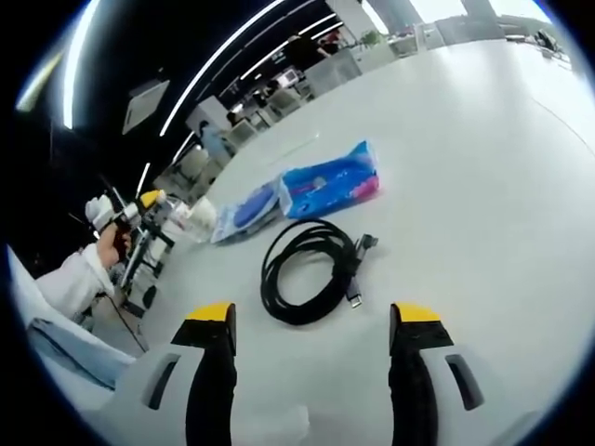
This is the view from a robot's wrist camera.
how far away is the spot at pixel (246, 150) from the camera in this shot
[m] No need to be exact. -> 1.01
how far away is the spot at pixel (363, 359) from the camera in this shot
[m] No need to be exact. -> 0.11
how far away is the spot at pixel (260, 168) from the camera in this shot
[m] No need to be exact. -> 0.55
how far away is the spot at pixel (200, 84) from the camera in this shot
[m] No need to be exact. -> 3.46
